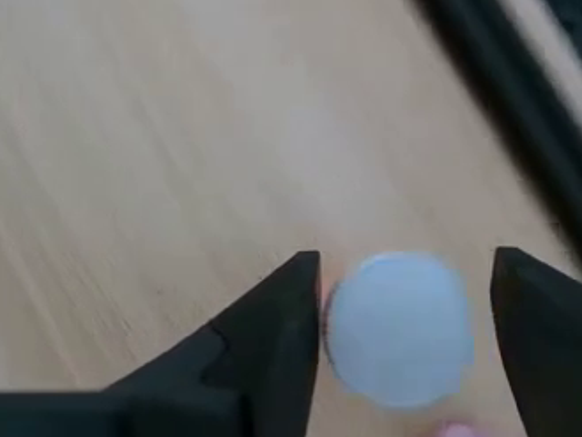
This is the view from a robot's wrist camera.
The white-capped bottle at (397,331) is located 1.7 centimeters from the end effector's fingertips.
